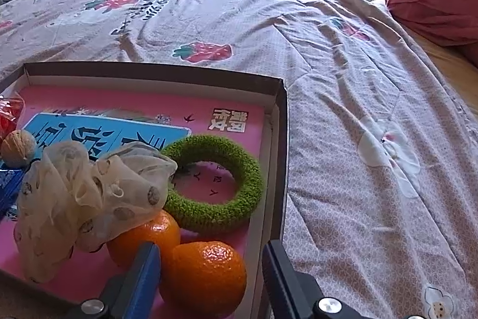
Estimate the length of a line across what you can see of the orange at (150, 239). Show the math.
True span ≈ 3.8 cm
Endpoints: (113, 261), (178, 224)
Span in pixels = √((178 - 113)² + (261 - 224)²) = 75 px
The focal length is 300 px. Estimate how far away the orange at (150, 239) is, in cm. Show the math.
Depth = focal length × true span / span in pixels = 300 × 3.8 / 75 = 15.2 cm
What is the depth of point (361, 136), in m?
0.248
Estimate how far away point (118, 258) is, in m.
0.141
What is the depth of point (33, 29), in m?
0.437
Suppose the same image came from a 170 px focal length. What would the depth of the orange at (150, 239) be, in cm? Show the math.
Depth = focal length × true span / span in pixels = 170 × 3.8 / 75 = 8.6 cm
